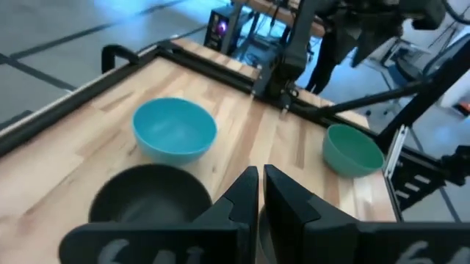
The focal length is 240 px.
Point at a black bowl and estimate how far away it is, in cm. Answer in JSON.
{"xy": [154, 194], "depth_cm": 36.2}
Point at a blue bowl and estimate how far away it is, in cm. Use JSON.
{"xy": [175, 127], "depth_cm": 48.7}
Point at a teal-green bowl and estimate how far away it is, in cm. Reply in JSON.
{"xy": [353, 145], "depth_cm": 63.0}
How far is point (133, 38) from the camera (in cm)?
243.2
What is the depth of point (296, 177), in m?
0.533
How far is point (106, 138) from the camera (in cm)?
44.7
